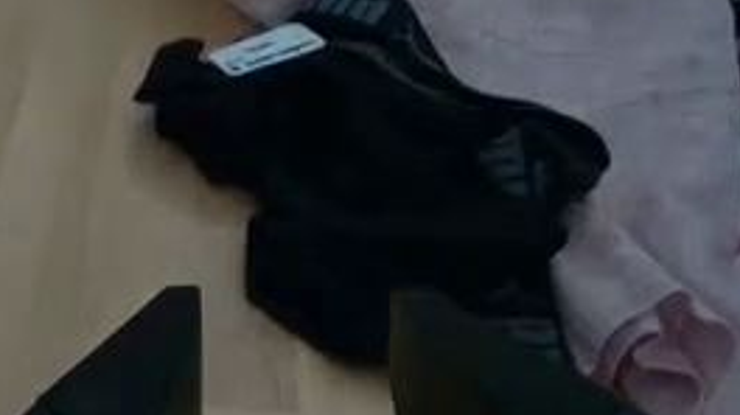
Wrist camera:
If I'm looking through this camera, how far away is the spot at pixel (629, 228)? 423 mm
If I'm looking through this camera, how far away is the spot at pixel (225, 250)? 374 mm
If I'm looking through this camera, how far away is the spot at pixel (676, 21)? 516 mm
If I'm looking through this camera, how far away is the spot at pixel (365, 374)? 347 mm
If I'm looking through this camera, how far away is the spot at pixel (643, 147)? 470 mm
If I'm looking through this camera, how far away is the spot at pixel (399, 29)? 436 mm
